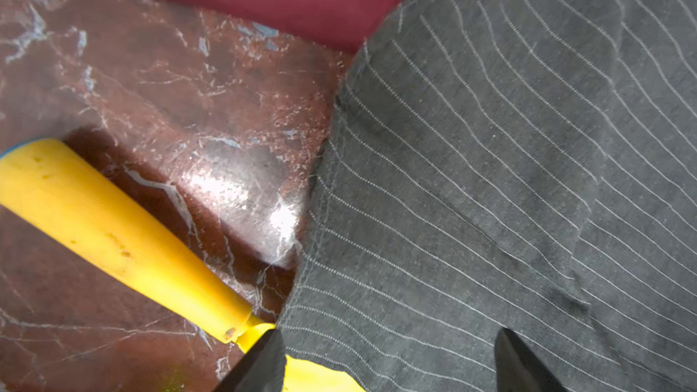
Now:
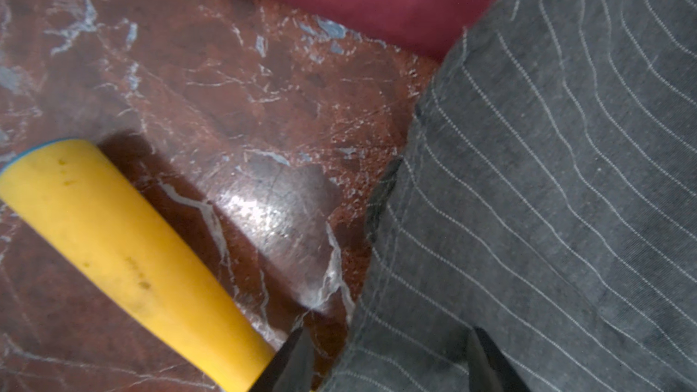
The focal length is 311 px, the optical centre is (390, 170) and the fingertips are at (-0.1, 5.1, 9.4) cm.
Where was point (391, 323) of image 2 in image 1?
[327, 265]
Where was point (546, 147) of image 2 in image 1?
[443, 123]
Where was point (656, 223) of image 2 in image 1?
[538, 175]
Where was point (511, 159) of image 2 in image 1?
[416, 134]
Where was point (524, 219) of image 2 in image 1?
[433, 179]
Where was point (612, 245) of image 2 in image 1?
[507, 194]
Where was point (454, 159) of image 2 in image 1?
[372, 137]
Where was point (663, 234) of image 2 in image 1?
[542, 183]
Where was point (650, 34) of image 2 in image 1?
[529, 26]
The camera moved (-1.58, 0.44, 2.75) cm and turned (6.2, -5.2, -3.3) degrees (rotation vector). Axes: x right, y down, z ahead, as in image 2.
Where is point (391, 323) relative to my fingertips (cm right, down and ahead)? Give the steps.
Match in image 1: (327, 265)
Lens distortion: small
With the camera's turn undone = (327, 265) rotated by (-6.2, 5.2, 3.3) degrees = (348, 298)
Shift in x = 348 − 391 = -43 px
Pixels from centre = 348 − 390 = -42 px
Depth = (focal length × move right − pixels from centre × move ahead) / shift = (311 × (-1.58) − (-42) × 2.75) / (-43) = (-491.38 − (-115.5)) / (-43) = -375.88 / (-43) = 8.7 cm
Right of the camera ≈ 0.0 cm
Down from the camera ≈ 4.0 cm
Offset = (right, down, depth) − fingertips = (0.0, 4.0, 8.7) − (-0.1, 5.1, 9.4) = (0.1, -1.1, -0.7) cm
Would closing now pinch that exact spot? maybe
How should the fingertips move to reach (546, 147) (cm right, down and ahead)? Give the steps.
Match in image 1: (443, 123)
Lens distortion: small
With the camera's turn undone = (443, 123) rotated by (-6.2, 5.2, 3.3) degrees = (474, 160)
Shift in x = 474 − 546 = -72 px
Pixels from centre = 474 − 390 = 84 px
Depth = (focal length × move right − pixels from centre × move ahead) / shift = (311 × (-1.58) − 84 × 2.75) / (-72) = (-491.38 − 231) / (-72) = -722.38 / (-72) = 10.0 cm
Right of the camera = (x − centre x) × depth / focal length = (546 − 390) × 10.0 / 311 = 5.0 cm
Down from the camera = (y − centre y) × depth / focal length = (147 − 170) × 10.0 / 311 = -0.7 cm
Offset = (right, down, depth) − fingertips = (5.0, -0.7, 10.0) − (-0.1, 5.1, 9.4) = (5.1, -5.8, 0.6) cm
Would closing now pinch that exact spot? no
